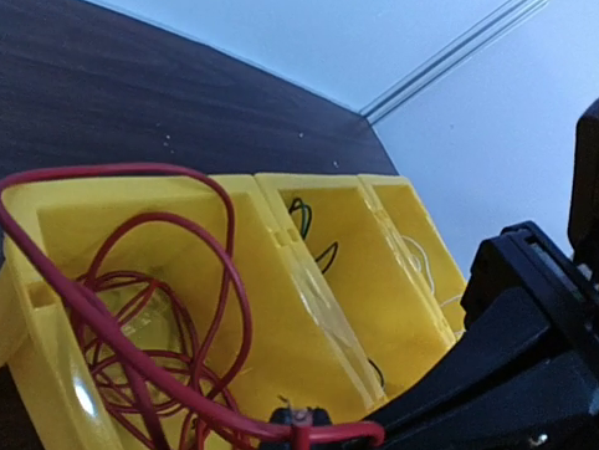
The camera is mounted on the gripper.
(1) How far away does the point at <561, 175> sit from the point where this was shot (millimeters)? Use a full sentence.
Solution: From the lens, the point at <561, 175> is about 567 millimetres away.
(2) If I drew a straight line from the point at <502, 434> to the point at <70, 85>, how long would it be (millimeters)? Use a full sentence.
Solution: The point at <502, 434> and the point at <70, 85> sit about 289 millimetres from each other.
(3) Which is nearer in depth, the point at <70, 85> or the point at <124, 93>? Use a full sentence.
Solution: Comparing how far the point at <70, 85> and the point at <124, 93> are from the camera, the nearer is the point at <70, 85>.
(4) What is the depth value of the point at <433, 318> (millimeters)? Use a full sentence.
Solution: In this image, the depth of the point at <433, 318> is roughly 271 millimetres.
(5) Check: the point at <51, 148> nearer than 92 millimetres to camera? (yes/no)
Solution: No
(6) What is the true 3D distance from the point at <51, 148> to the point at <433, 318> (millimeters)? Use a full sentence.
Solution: The real-world distance between the point at <51, 148> and the point at <433, 318> is approximately 263 millimetres.
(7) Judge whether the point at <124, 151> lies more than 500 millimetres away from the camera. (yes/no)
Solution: No
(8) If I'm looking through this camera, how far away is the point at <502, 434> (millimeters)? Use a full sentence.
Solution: The distance from the camera to the point at <502, 434> is 94 millimetres.
